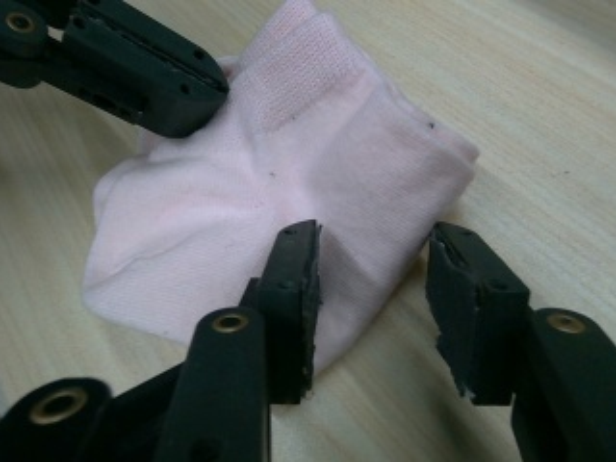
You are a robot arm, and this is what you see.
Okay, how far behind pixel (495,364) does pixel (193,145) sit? 5.5 cm
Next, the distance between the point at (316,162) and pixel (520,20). 9.6 cm
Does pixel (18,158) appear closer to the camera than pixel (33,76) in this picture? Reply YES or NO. NO
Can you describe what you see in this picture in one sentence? A folded pale pink piece of fabric with a ribbed band lies on a light wood-grain surface, with black gripper fingers around it.
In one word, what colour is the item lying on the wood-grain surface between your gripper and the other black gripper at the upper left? Pink
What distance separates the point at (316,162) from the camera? 9.9 cm
